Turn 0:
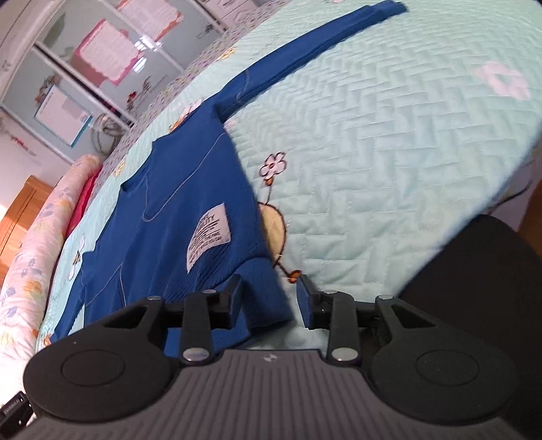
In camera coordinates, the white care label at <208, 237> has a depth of 0.216 m.
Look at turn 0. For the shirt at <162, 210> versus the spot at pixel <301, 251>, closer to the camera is the spot at pixel <301, 251>.
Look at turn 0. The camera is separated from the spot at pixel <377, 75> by 0.203 m.
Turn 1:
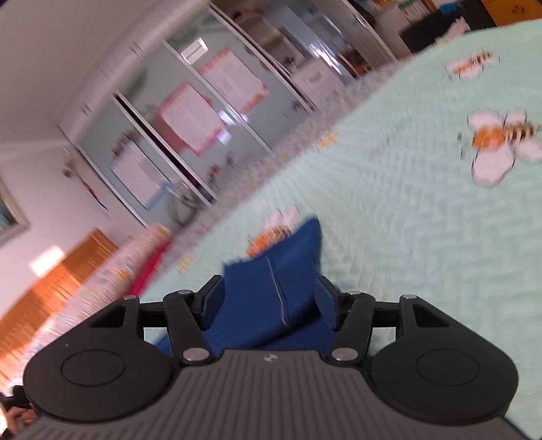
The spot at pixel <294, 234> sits 0.341 m from the camera.
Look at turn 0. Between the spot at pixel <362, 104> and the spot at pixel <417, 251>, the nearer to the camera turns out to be the spot at pixel <417, 251>.
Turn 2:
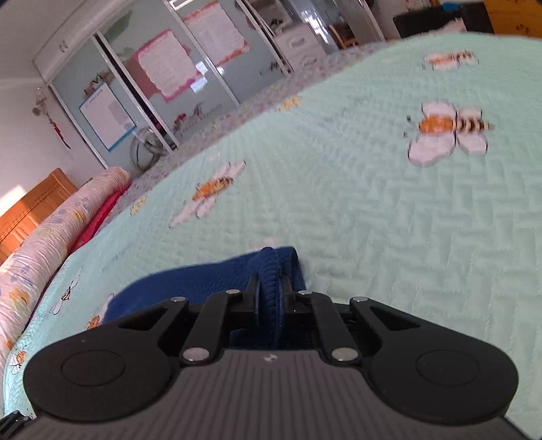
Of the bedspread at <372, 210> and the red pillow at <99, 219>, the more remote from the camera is the red pillow.
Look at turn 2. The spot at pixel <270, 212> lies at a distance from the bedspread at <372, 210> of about 0.117 m.
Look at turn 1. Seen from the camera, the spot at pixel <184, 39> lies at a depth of 1.873 m.
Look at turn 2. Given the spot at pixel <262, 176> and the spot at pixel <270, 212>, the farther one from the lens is the spot at pixel <262, 176>.
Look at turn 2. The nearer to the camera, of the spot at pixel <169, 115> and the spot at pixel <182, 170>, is the spot at pixel <182, 170>.
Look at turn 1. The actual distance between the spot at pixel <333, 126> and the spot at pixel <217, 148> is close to 1.724 m.
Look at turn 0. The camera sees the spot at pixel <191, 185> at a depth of 0.295 m.
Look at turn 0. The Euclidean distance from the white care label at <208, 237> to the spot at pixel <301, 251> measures 0.091 m.
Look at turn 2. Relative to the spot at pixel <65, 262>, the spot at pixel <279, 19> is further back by 1.103 m.
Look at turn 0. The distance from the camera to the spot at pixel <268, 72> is 0.340 m.
